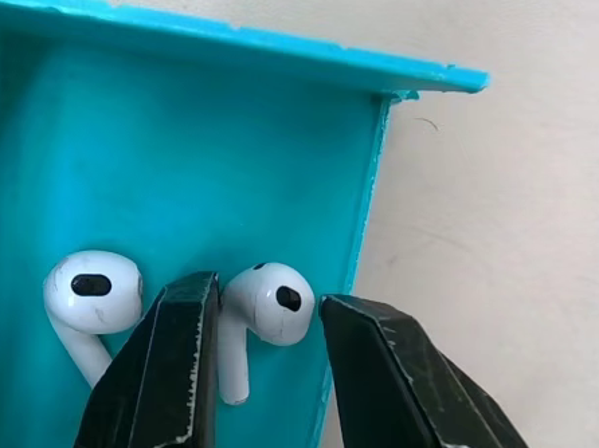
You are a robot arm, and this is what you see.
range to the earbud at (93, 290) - 9.0 cm
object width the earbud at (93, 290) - 1.6 cm
